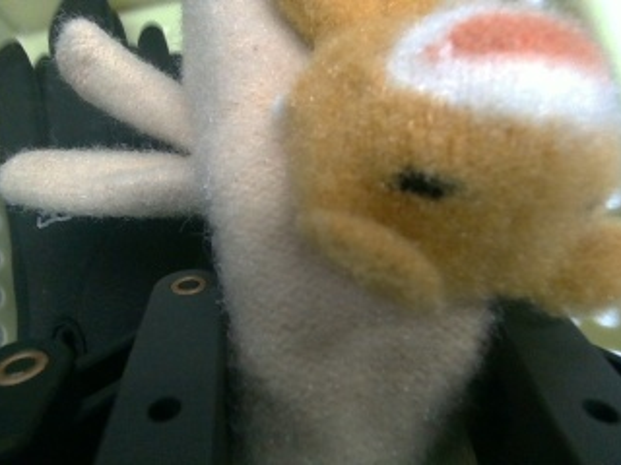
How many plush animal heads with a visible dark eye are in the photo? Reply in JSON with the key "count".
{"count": 1}
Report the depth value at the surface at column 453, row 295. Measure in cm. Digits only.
6.5
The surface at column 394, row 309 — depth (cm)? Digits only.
6.4
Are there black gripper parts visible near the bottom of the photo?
Yes, black gripper parts are visible near the bottom.
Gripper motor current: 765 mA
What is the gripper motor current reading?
It reads 765 mA.
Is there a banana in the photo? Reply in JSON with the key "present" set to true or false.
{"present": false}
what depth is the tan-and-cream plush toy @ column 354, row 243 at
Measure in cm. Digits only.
6.1
